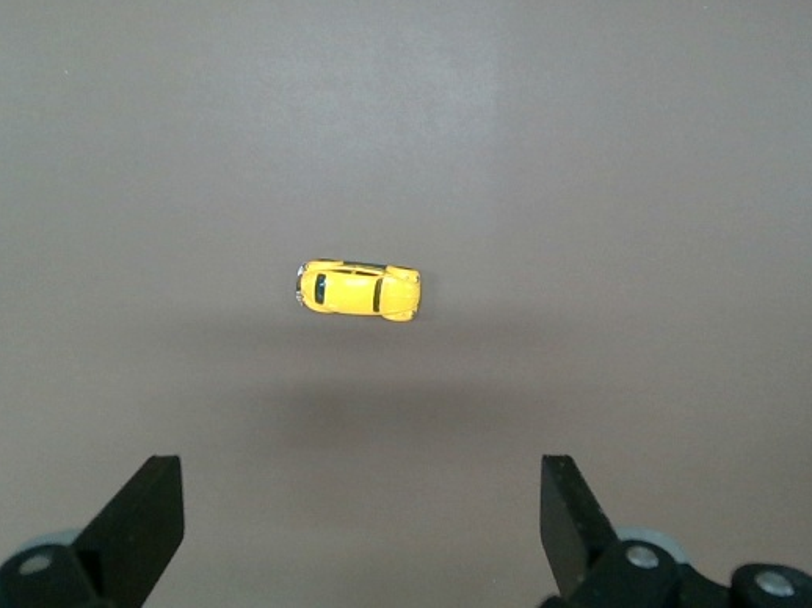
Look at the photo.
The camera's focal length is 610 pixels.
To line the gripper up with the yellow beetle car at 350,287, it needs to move 34 mm to the left.
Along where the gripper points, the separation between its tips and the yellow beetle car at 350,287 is 353 mm.
